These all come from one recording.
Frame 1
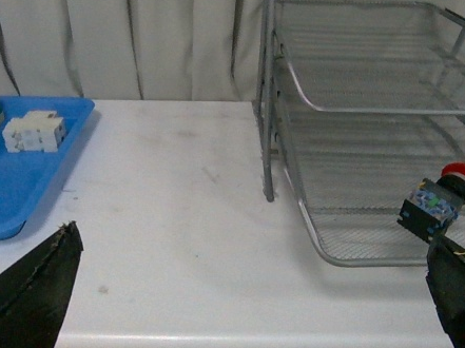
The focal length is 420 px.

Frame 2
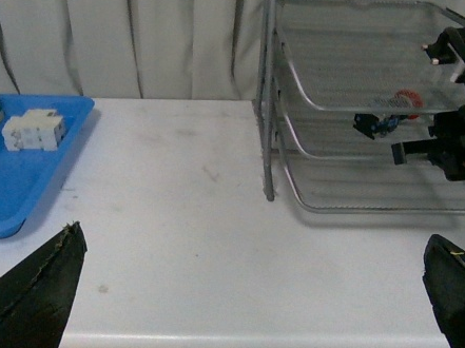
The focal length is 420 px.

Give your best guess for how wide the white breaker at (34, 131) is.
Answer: Approx. 0.086 m
